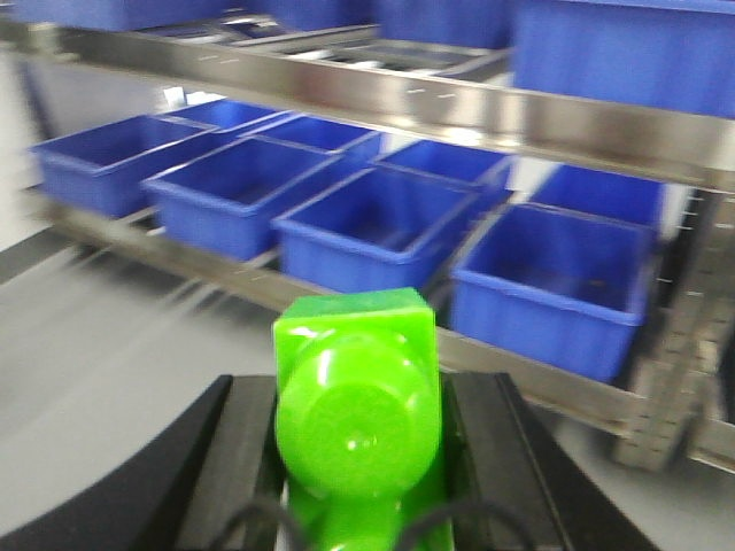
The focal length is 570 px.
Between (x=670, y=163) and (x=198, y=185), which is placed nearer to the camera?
(x=670, y=163)

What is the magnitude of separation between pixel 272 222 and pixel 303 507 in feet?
4.088

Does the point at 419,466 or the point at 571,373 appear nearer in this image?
the point at 419,466

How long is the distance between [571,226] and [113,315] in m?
1.395

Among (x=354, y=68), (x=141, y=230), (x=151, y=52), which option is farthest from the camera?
(x=141, y=230)

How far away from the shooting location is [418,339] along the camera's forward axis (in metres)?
0.109

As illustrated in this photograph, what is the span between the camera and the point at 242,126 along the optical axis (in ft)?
6.282

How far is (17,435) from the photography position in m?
1.467

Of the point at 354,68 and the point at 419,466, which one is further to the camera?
the point at 354,68

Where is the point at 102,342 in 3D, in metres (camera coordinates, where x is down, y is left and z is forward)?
(0.278, 0.750, 1.727)

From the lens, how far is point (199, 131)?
74.85 inches

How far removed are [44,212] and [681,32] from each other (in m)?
1.768

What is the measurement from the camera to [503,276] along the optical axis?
1.458 meters

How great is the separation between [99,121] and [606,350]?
172.5 centimetres

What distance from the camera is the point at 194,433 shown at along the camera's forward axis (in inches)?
3.69

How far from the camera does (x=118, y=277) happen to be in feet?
6.527

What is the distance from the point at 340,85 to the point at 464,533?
1006 mm

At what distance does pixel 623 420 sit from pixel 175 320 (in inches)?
50.39

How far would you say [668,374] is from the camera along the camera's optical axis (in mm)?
1013

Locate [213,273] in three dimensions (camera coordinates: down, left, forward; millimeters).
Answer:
(62, 370, 1520)

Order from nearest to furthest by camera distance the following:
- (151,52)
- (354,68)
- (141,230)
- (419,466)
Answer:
(419,466)
(354,68)
(151,52)
(141,230)

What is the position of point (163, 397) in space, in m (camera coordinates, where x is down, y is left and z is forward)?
(0.399, 0.508, 1.547)

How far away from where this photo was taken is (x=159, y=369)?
163.0 cm
